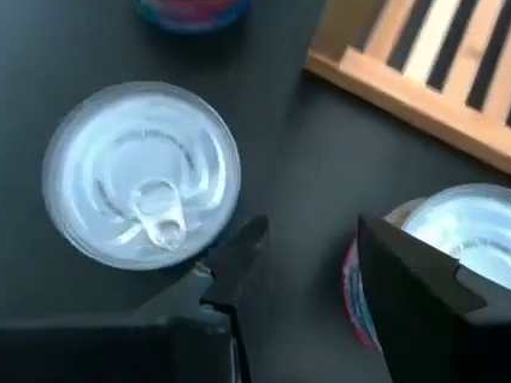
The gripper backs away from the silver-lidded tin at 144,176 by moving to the right.
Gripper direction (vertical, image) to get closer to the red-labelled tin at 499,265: down.
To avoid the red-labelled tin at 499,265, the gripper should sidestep left.
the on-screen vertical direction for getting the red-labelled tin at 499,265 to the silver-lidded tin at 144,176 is up
